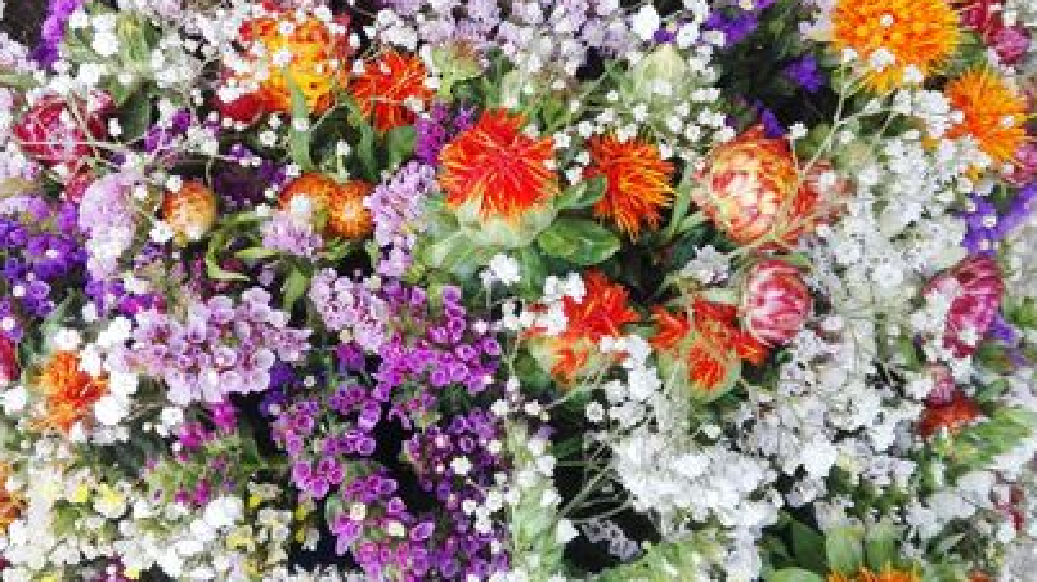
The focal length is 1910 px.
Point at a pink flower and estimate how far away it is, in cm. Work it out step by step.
Pixel: (968, 300)
Opposite edges: (958, 354), (981, 253)
Size in pixels = sqrt((981 - 958)**2 + (354 - 253)**2) = 104 px
Actual size ~ 3.6 cm
Depth = focal length * actual size / size in pixels = 1910 * 3.6 / 104 = 66.1 cm
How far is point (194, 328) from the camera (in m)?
0.59
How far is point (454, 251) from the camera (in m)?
0.61
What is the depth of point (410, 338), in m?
0.61
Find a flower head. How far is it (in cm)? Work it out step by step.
Pixel: (896, 27)
Opposite edges: (835, 11), (958, 42)
Size in pixels = sqrt((958 - 835)**2 + (42 - 11)**2) = 127 px
Actual size ~ 4.3 cm
Depth = focal length * actual size / size in pixels = 1910 * 4.3 / 127 = 64.7 cm
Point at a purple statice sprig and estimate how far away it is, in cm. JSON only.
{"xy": [68, 3], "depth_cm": 66.0}
